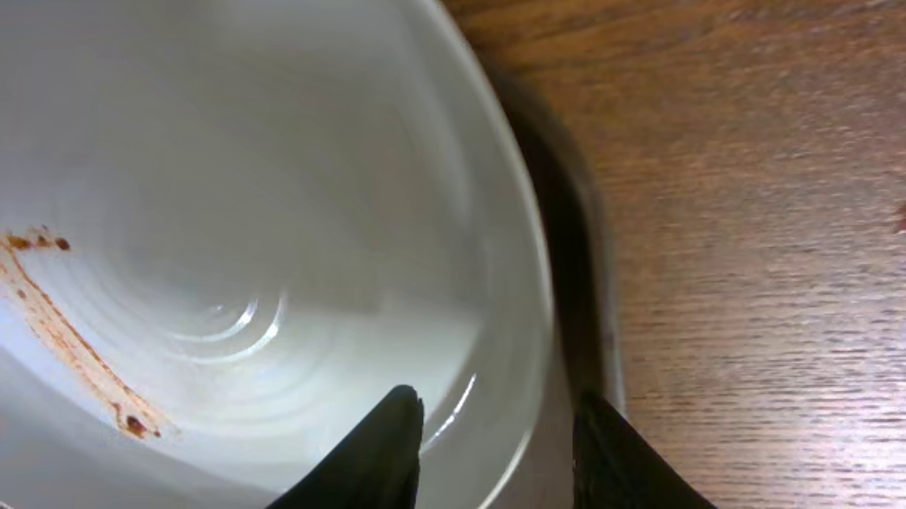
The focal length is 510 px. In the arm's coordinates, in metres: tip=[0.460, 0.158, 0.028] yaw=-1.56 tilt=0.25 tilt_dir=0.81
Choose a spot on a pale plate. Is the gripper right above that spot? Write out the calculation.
Pale plate: pixel (235, 214)
Going straight down, the gripper lands at: (512, 345)
Offset right in the image ≈ -0.075 m
Offset up in the image ≈ 0.028 m
Image right, in the arm's axes = (cos(yaw), sin(yaw)) = (cos(-1.56), sin(-1.56)) = (0.011, -1.000)
Image up, in the arm's axes = (-sin(yaw), cos(yaw)) = (1.000, 0.011)
Move = offset right * image right + offset up * image up = -0.075 * (0.011, -1.000) + 0.028 * (1.000, 0.011) = (0.027, 0.075) m
New position = tip + move = (0.460, 0.158) + (0.027, 0.075) = (0.487, 0.233) m
Distance to move = sqrt(0.027^2 + 0.075^2) = 0.080 m
Lined up (within 0.02 m)? 0.080 >= 0.02, so no
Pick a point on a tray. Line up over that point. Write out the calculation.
Tray: pixel (582, 308)
Going straight down, the gripper lands at: (512, 345)
Offset right in the image ≈ 0.016 m
Offset up in the image ≈ 0.011 m
Image right, in the arm's axes = (cos(yaw), sin(yaw)) = (cos(-1.56), sin(-1.56)) = (0.011, -1.000)
Image up, in the arm's axes = (-sin(yaw), cos(yaw)) = (1.000, 0.011)
Move = offset right * image right + offset up * image up = 0.016 * (0.011, -1.000) + 0.011 * (1.000, 0.011) = (0.011, -0.016) m
New position = tip + move = (0.460, 0.158) + (0.011, -0.016) = (0.471, 0.142) m
Distance to move = sqrt(0.011^2 + (-0.016)^2) = 0.019 m
Lined up before moving (within 0.02 m)? 0.019 < 0.02, so yes
